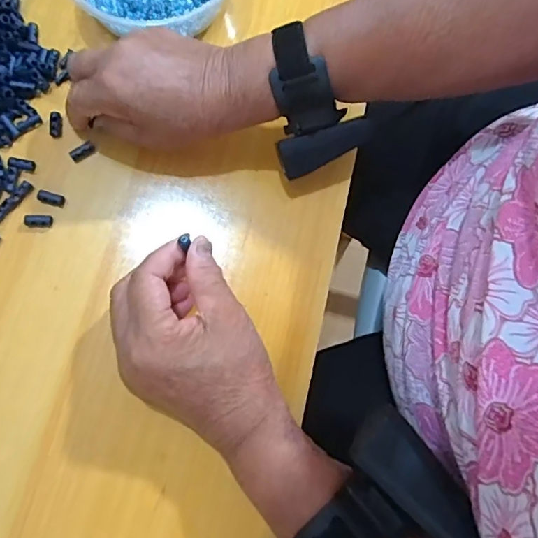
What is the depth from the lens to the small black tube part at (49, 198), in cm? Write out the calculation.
Edge pixels: (36, 194), (65, 203)
Actual size across the view ≈ 2.2 cm
Size in the image = sqrt((65 - 36)^2 + (203 - 194)^2) = 30 px
Focal length ≈ 490 px
Depth = focal length * actual size / size in the image = 490 * 2.2 / 30 = 35.9 cm
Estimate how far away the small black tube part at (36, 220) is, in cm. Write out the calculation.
Edge pixels: (23, 221), (53, 221)
Actual size across the view ≈ 2.2 cm
Size in the image = 53 - 23 = 30 px
Depth = focal length * actual size / size in the image = 490 * 2.2 / 30 = 35.9 cm
